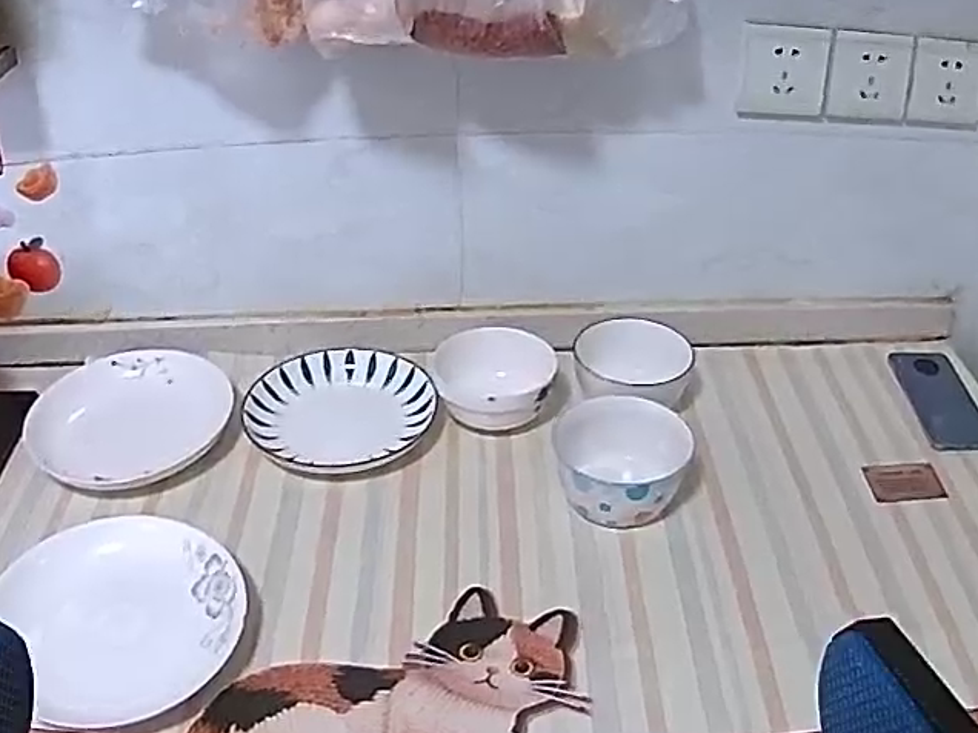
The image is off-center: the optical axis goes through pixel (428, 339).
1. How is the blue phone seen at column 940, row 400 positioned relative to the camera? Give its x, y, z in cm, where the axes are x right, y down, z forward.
(54.8, 5.1, 91.5)
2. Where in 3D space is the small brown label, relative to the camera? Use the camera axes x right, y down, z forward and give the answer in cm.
(44.3, 12.5, 81.8)
